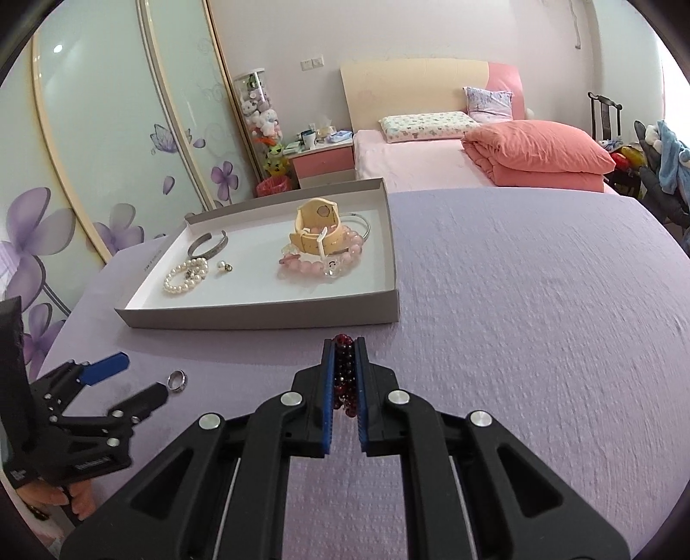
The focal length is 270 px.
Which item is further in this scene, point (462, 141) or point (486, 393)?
point (462, 141)

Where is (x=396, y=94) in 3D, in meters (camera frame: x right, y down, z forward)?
(0.388, -1.396, 1.622)

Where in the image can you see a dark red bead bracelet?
[344,371]

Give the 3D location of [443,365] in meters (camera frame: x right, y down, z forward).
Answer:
(0.067, 0.058, 0.165)

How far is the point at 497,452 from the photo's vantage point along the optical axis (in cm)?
5.0

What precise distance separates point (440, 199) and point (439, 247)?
110mm

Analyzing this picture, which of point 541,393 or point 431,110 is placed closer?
point 541,393

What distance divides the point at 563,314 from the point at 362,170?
4.104 feet

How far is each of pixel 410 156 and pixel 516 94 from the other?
4.528 feet

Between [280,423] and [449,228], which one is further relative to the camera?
[449,228]

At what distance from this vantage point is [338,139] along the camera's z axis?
174.4 centimetres

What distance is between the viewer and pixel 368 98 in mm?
1659

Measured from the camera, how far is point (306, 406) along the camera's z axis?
7.4 centimetres

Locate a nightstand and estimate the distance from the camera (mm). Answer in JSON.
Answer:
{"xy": [321, 162], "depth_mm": 1775}

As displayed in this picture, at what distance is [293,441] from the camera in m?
0.062

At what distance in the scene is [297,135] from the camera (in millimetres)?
1931

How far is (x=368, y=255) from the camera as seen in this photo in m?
0.263

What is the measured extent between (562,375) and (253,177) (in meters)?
2.344

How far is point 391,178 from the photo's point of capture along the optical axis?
3.658ft

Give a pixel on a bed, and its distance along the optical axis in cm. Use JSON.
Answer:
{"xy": [496, 147], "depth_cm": 85.8}
